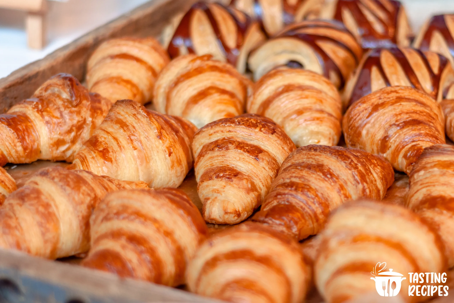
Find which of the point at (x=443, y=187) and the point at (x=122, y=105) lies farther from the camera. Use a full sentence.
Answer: Between the point at (x=443, y=187) and the point at (x=122, y=105), the object deeper in the scene is the point at (x=122, y=105).
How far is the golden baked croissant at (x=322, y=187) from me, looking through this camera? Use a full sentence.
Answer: Along the camera's viewing axis, the golden baked croissant at (x=322, y=187) is 53.5 centimeters out.
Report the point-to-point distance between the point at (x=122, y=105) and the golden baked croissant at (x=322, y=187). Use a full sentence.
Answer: The estimated distance from the golden baked croissant at (x=322, y=187) to the point at (x=122, y=105) is 18.4 centimeters.
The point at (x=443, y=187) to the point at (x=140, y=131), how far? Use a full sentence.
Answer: A string stretched from the point at (x=443, y=187) to the point at (x=140, y=131) would measure 23.8 centimeters.
